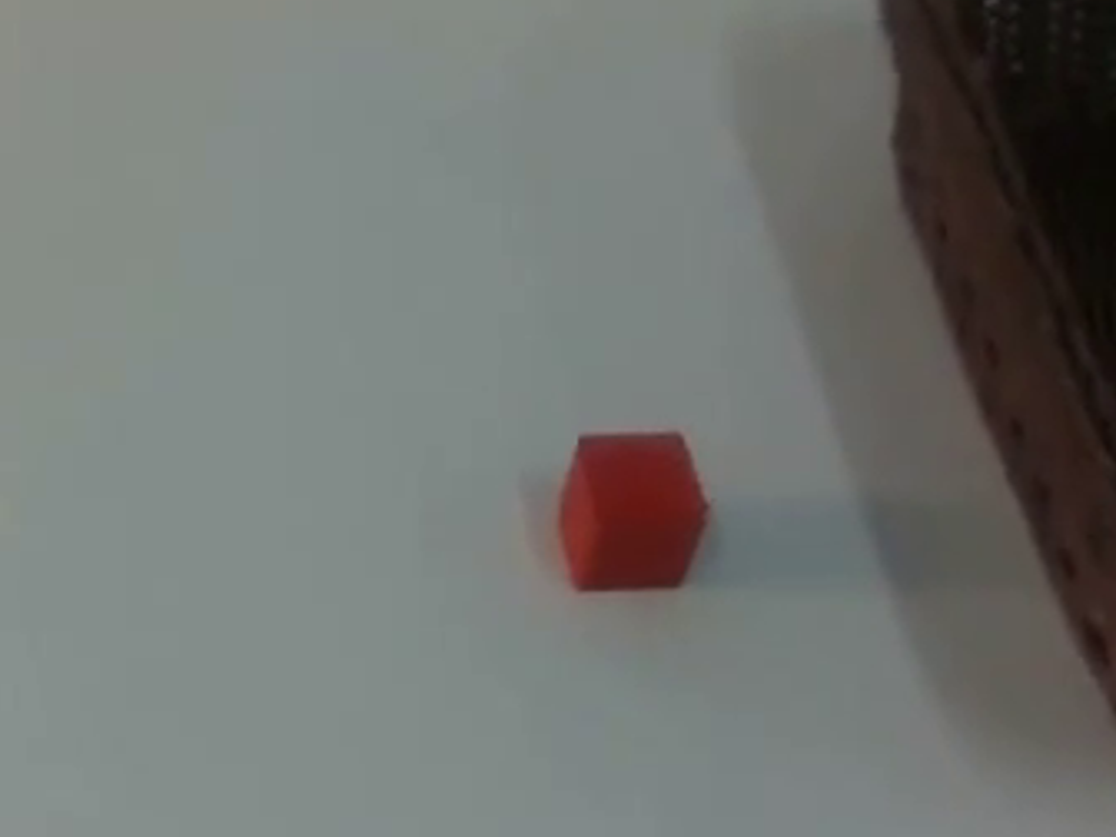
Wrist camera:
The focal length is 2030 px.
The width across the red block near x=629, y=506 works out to 0.037 meters.
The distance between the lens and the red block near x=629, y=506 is 0.506 meters.
